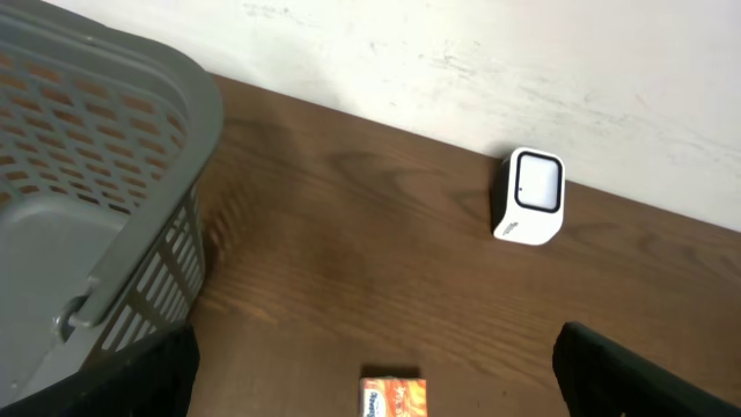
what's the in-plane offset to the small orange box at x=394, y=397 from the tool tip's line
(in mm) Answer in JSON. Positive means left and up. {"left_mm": -23, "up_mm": -287}
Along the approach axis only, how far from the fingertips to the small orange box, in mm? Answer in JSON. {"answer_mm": 202}
